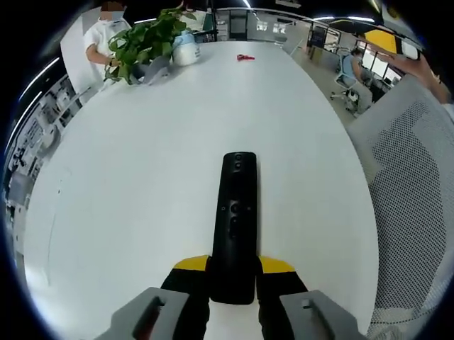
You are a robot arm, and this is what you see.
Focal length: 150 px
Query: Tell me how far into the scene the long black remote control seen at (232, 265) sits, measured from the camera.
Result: about 99mm
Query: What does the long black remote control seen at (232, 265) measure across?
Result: about 34mm
